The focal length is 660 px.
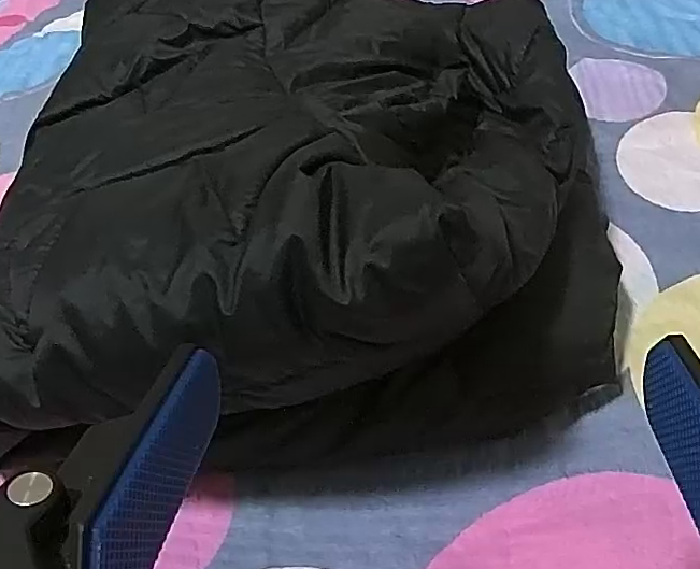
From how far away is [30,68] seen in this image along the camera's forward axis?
554 mm

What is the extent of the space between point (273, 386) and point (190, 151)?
0.094m

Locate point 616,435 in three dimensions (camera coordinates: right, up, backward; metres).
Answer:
(0.106, -0.064, -0.250)

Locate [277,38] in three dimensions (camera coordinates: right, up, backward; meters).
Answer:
(-0.036, 0.116, -0.298)

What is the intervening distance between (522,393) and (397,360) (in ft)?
0.225

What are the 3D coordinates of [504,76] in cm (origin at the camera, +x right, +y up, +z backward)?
(7.5, 10.1, -30.5)

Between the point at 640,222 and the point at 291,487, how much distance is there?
219 millimetres

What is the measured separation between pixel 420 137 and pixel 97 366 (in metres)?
0.154

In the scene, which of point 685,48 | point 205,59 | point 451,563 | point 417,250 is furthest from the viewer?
point 685,48

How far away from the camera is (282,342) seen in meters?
0.185

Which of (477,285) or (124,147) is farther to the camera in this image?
(124,147)

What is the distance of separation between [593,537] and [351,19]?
257 mm

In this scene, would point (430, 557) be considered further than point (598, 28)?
No

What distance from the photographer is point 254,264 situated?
0.181m

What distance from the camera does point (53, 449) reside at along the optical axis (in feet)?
0.807

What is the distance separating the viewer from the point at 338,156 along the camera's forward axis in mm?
204

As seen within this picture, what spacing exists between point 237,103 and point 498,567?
20.3 centimetres

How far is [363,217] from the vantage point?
0.180 meters

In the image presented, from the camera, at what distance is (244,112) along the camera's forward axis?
0.249 m

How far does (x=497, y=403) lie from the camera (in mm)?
245

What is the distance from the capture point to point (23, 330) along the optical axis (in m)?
0.216

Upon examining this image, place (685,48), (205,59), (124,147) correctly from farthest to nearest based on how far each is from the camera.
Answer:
(685,48) > (205,59) > (124,147)

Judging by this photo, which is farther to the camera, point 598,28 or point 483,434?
point 598,28
